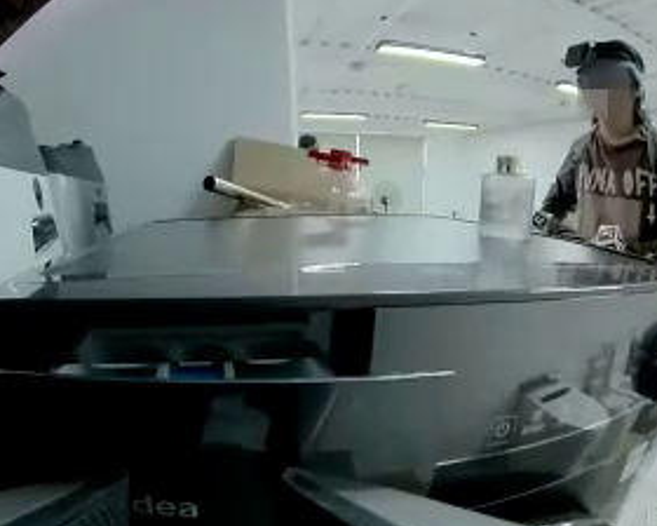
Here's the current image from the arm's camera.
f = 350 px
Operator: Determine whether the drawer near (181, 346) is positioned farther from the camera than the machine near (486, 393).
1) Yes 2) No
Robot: 2
